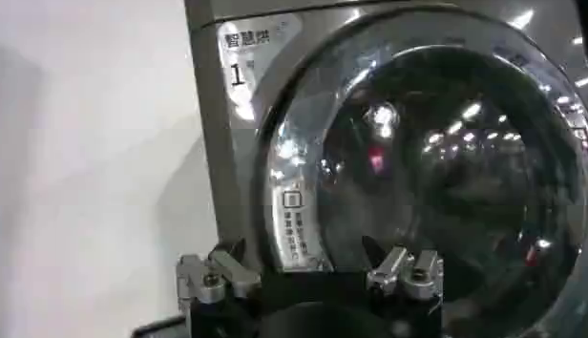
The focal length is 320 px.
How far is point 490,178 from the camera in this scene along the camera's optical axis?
0.55 m

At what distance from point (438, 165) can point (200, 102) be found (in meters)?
0.40

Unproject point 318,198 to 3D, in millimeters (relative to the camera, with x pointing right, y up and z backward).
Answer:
(36, -43, -471)

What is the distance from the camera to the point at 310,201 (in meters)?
0.46

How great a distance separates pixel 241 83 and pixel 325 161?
0.561 feet

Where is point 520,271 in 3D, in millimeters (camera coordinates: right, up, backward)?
(387, -175, -533)

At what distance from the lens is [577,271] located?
1.683 feet

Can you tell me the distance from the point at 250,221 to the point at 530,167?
491 mm

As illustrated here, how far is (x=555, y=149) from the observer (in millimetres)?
533

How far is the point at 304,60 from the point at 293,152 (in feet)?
0.46

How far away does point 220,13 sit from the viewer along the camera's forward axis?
1.542ft

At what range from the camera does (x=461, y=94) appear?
0.54 meters

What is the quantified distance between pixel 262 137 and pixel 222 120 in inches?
2.50

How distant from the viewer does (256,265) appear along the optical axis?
46.3cm

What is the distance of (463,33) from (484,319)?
0.47 metres

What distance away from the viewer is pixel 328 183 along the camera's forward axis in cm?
48.7

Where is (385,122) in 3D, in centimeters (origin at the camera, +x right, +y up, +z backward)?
(15.1, 7.7, -52.3)

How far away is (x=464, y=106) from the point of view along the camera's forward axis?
1.780ft
